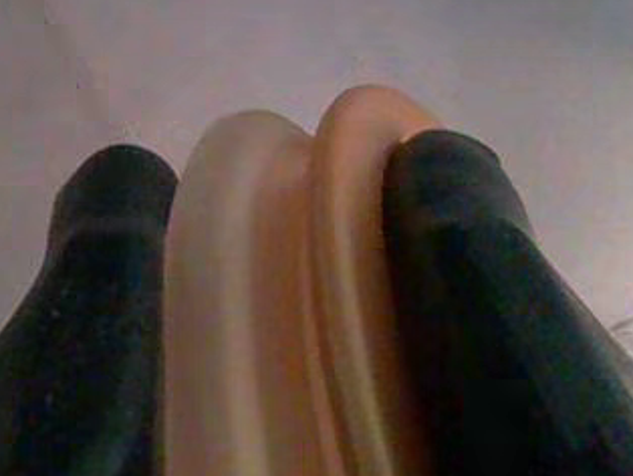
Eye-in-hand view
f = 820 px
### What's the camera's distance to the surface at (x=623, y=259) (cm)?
about 66.0 centimeters

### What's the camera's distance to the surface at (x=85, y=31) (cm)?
about 62.3 centimeters

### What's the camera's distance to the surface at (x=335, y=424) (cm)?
about 7.0 centimeters

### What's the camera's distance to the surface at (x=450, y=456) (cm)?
about 6.4 centimeters

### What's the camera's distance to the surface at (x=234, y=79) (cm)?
about 63.0 centimeters

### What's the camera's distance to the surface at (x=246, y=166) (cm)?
about 8.7 centimeters

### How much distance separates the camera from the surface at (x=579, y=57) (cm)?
about 63.2 centimeters

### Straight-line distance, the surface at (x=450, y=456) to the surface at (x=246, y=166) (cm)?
about 3.7 centimeters

